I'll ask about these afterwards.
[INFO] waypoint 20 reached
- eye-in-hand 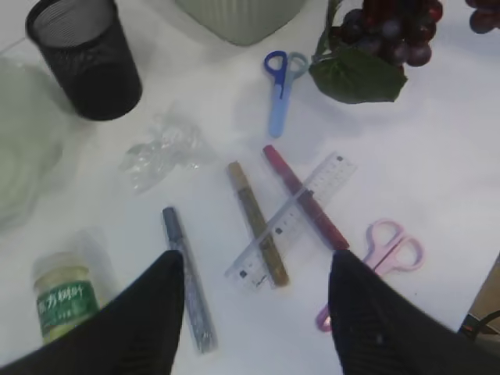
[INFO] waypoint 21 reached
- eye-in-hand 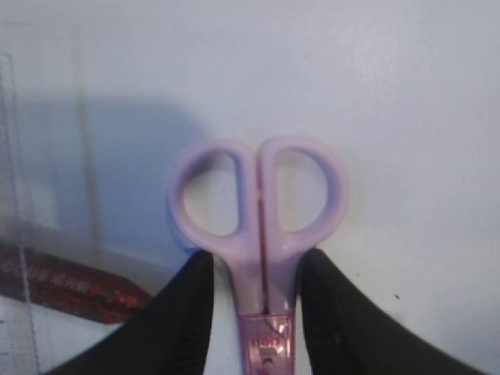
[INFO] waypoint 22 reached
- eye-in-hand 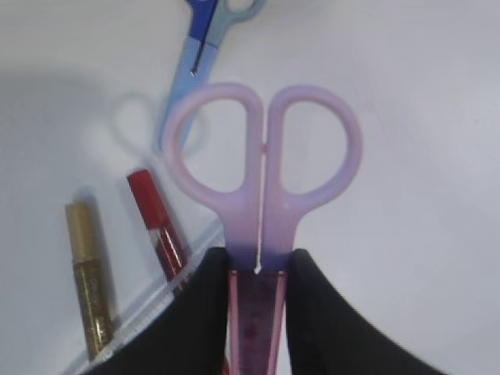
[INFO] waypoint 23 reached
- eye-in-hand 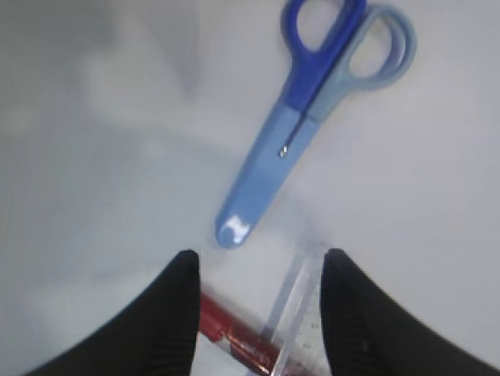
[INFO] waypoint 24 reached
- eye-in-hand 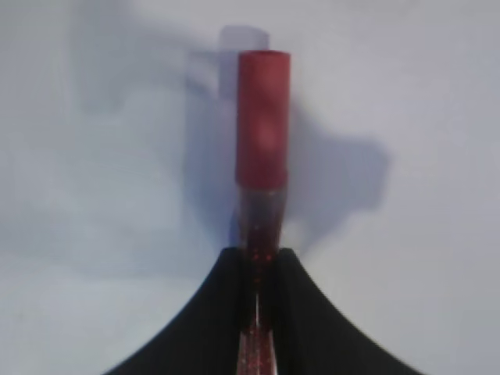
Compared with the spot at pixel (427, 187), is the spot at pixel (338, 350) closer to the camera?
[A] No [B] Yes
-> B
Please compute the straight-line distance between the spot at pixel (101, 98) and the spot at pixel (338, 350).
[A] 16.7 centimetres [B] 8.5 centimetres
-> B
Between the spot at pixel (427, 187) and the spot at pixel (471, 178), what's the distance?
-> 1.5 centimetres
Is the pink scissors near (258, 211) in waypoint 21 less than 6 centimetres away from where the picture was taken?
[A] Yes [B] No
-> B
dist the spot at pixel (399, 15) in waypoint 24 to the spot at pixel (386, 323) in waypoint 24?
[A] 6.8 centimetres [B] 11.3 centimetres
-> B
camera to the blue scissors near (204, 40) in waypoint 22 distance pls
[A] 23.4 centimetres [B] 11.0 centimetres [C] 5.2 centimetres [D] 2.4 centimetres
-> A
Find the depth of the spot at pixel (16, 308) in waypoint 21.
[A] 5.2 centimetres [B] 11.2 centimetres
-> B
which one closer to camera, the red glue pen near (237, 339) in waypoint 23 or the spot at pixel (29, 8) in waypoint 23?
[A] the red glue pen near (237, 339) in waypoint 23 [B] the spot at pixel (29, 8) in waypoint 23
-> B
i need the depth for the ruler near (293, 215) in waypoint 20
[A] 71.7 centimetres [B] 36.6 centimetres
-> B
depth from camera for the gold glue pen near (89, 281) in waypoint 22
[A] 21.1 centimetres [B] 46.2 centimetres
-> A
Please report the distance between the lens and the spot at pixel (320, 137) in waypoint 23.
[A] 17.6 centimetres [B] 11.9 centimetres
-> A
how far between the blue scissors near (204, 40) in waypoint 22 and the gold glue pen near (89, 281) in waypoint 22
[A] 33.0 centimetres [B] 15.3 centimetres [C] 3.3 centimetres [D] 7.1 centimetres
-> B
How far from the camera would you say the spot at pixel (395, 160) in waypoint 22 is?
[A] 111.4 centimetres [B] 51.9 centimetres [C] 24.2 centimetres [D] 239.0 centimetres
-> C
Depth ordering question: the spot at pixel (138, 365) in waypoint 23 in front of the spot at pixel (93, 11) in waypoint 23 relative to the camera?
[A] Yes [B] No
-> A
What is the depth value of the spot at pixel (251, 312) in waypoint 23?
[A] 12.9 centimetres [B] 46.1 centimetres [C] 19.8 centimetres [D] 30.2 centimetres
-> C
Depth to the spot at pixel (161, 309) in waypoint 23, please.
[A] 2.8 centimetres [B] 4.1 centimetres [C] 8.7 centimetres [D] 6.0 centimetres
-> C
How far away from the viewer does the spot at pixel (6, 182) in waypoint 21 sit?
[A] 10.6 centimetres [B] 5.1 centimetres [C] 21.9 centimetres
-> A
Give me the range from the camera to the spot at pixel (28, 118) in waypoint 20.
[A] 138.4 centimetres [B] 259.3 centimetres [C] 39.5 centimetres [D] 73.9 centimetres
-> C
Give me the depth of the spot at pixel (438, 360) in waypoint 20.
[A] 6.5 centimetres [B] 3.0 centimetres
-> A
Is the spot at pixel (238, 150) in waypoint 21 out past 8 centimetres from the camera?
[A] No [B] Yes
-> B
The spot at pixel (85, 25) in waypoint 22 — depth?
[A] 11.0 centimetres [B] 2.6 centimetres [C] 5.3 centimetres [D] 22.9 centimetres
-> D
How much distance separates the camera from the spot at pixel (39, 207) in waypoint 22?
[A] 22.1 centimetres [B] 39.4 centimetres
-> A
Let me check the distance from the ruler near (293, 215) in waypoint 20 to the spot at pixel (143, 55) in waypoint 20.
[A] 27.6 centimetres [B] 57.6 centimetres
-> A
